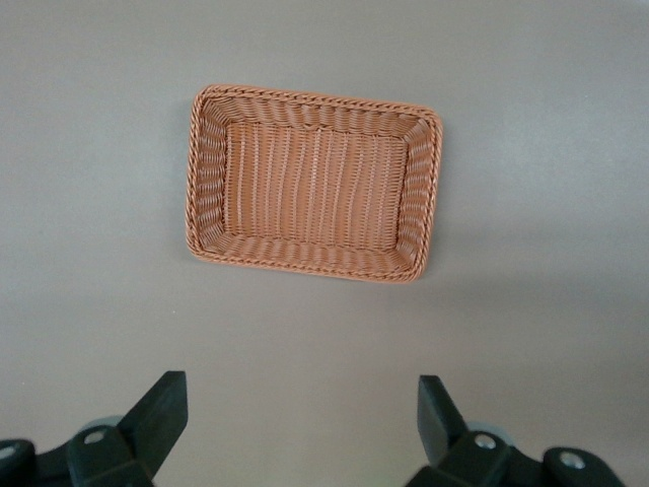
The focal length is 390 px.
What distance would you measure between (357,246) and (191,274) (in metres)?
0.269

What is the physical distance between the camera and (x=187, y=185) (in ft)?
1.805

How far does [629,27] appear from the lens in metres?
0.559

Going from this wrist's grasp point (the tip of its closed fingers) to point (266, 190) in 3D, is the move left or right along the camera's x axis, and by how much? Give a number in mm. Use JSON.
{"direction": "left", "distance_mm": 84}

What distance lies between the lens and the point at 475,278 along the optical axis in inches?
24.23

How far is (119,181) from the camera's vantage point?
612 mm

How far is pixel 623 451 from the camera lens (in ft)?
2.123

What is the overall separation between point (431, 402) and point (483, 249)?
1.724ft

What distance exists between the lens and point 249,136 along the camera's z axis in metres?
0.595

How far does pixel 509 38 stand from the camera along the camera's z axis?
0.566 meters

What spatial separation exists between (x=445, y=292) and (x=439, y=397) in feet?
1.685

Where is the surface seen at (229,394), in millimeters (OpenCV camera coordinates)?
(-164, 244, 655)

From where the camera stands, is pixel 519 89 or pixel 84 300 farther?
pixel 84 300

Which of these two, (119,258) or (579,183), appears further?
(119,258)

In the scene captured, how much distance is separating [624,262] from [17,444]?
0.739m

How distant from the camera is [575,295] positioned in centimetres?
61.4

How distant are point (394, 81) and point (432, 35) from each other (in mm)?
84

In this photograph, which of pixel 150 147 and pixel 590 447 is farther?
pixel 590 447

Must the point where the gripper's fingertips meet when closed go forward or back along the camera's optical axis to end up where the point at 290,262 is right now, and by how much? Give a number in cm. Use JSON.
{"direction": "forward", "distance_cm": 40.8}

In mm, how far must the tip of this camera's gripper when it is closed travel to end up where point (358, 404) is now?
528

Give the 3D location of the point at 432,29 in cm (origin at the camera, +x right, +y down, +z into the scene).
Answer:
(15.2, -31.7, 56.8)

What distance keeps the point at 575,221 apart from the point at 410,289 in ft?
0.894

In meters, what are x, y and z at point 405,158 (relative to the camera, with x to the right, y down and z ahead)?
(0.117, -0.134, 0.592)

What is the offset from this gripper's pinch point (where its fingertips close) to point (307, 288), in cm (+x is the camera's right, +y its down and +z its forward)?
(-2.1, 0.3, 46.2)

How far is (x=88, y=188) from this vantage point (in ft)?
2.015
